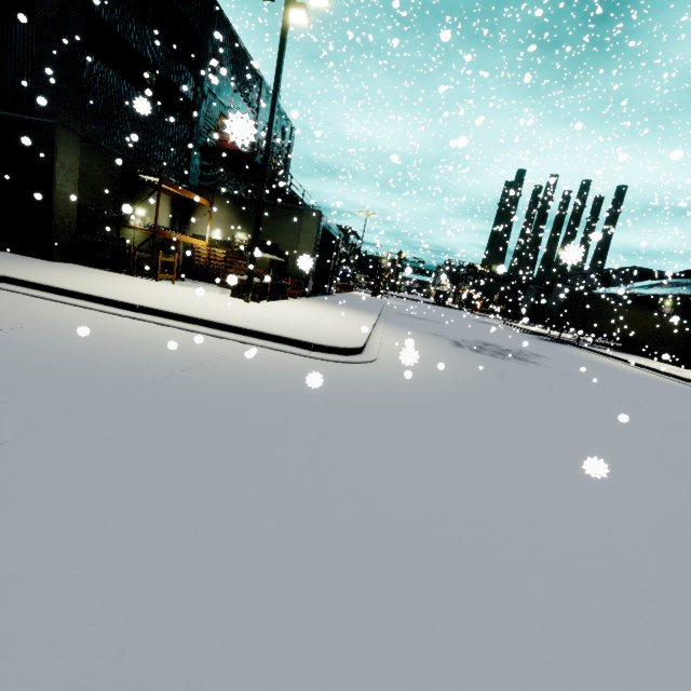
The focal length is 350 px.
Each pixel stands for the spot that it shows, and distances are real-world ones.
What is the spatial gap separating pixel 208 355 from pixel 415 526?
4657 mm

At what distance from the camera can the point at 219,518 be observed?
2.39 m

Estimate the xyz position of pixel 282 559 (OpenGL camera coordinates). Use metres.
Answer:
(-0.39, -1.34, -2.15)

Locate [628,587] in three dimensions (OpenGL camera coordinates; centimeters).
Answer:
(206, -176, -251)

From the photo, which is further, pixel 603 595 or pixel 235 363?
pixel 235 363

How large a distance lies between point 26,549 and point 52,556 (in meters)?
0.16

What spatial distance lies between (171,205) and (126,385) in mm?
18622

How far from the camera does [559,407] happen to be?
739cm

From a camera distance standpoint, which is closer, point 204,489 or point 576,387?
point 204,489

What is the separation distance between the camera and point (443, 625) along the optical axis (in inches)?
76.5

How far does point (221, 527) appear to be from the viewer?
232 centimetres

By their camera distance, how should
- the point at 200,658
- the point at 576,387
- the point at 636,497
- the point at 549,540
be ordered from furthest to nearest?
the point at 576,387
the point at 636,497
the point at 549,540
the point at 200,658

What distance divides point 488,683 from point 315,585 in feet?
3.17

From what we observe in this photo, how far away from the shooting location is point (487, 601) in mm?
2156

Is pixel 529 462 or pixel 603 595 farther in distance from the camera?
pixel 529 462

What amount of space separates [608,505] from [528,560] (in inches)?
67.6

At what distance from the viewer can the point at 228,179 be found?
24656 mm

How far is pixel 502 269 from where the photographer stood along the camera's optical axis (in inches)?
216

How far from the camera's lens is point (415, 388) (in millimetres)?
6660

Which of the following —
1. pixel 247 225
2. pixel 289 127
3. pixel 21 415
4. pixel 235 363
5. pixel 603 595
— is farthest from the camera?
pixel 289 127

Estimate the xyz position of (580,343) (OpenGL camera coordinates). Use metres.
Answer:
(19.54, 0.13, -28.75)

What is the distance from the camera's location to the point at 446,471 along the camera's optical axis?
3.69 meters

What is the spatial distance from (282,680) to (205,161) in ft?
83.1
